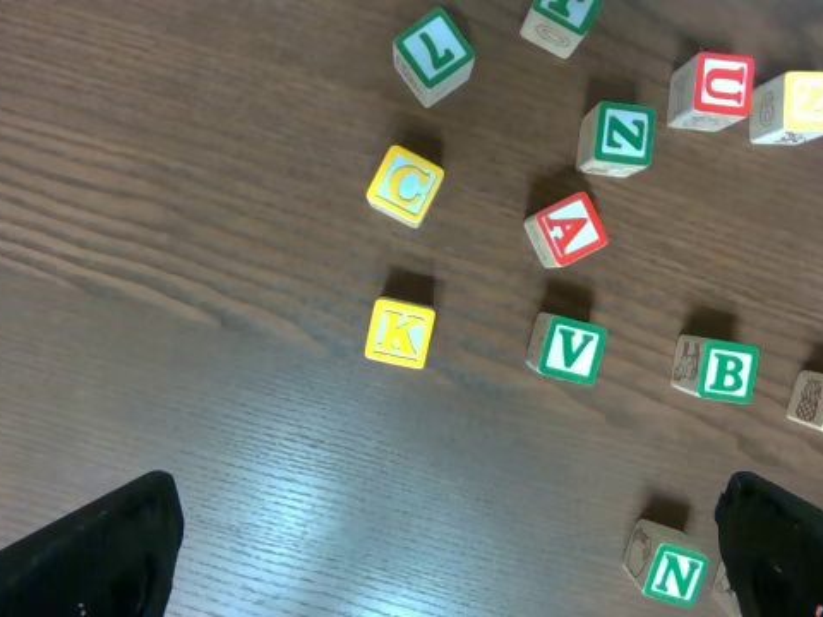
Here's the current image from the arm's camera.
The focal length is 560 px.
> To help a person at the camera spot the red-lettered cube located at (x=564, y=230), should I tell them it's left or right of the yellow block located at (x=400, y=331)?
right
> If this picture were rotated 90 degrees clockwise, which of the small wooden cube located at (x=796, y=101) or the red-lettered cube located at (x=564, y=230) would be further left?
the red-lettered cube
> Approaching the red-lettered cube located at (x=564, y=230) to sweep it over to the yellow block located at (x=400, y=331): come at it from the left or right, in camera terms?
right
> Because of the small wooden cube located at (x=796, y=101), which side of the frame is the risky lane, right or left?
right
> If the robot kept only the left half of the image, would the small wooden cube located at (x=796, y=101) still be visible?
no
